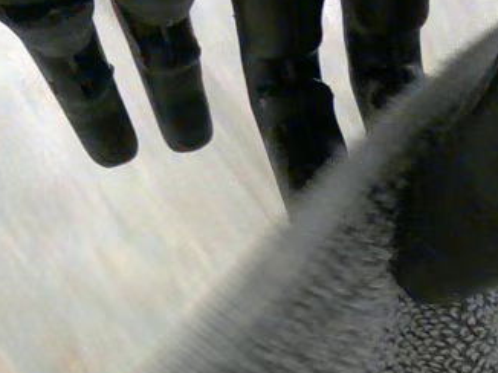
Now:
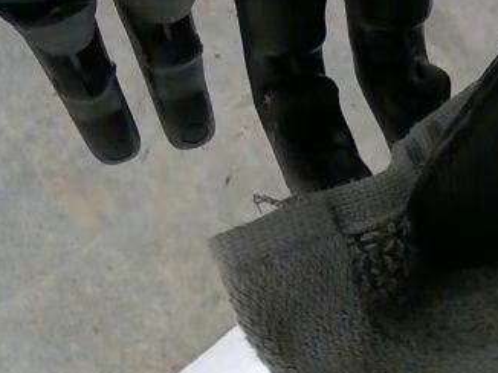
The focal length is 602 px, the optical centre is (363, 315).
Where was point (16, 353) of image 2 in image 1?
out of view
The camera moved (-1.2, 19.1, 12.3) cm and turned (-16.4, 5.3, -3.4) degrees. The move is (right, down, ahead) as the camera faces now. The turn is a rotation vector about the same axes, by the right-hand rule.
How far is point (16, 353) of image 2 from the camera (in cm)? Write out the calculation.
Match in image 1: out of view, so can't triangulate
Depth by eye: about 45.1 cm
